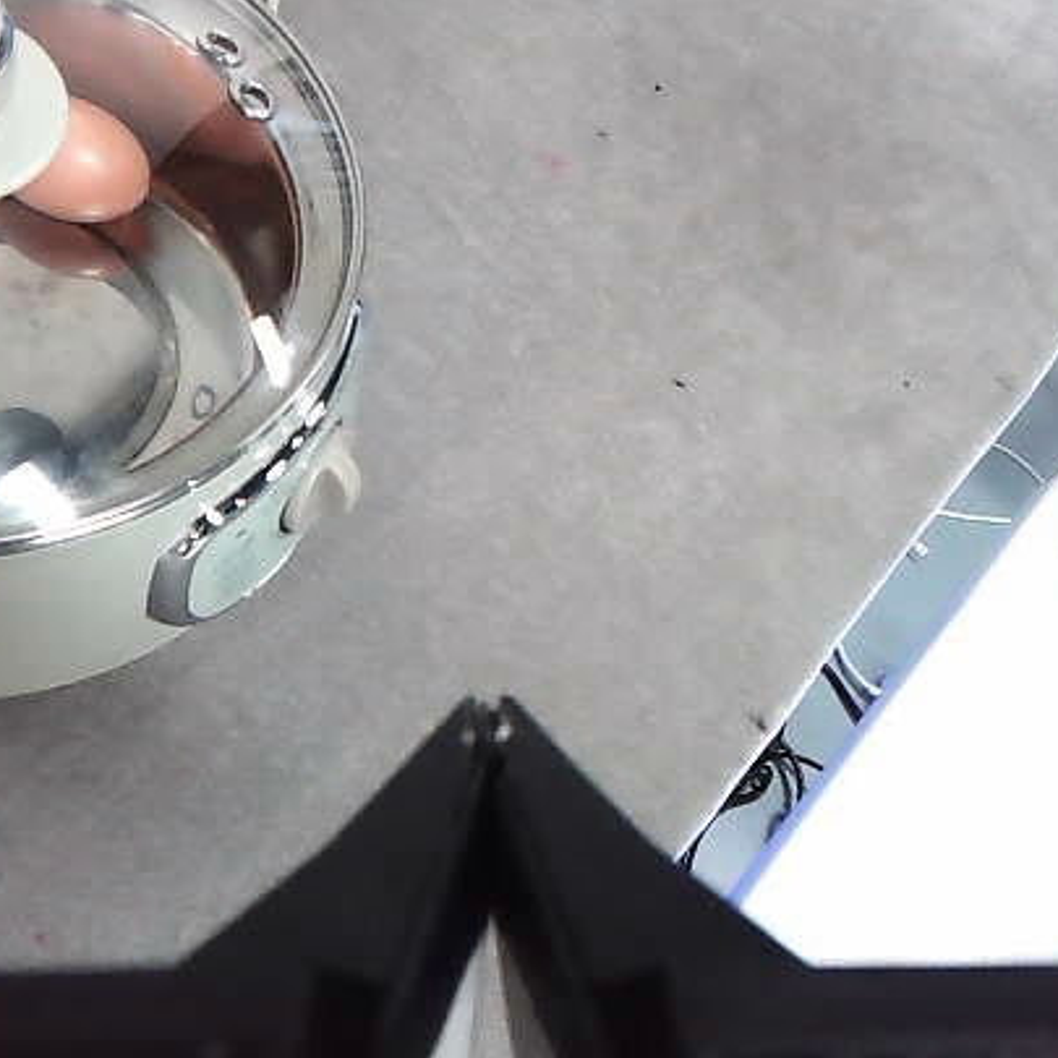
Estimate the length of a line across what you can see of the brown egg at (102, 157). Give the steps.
Actual size ~ 4.1 cm
Endpoints: (65, 220), (123, 123)
Size in pixels = sqrt((123 - 65)**2 + (220 - 123)**2) = 113 px
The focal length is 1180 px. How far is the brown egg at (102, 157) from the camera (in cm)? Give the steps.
Distance = focal length * actual size / size in pixels = 1180 * 4.1 / 113 = 42.8 cm
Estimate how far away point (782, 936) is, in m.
0.457
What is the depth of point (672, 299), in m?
0.568
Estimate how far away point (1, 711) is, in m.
0.410
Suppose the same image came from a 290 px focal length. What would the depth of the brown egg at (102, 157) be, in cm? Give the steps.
Distance = focal length * actual size / size in pixels = 290 * 4.1 / 113 = 10.5 cm
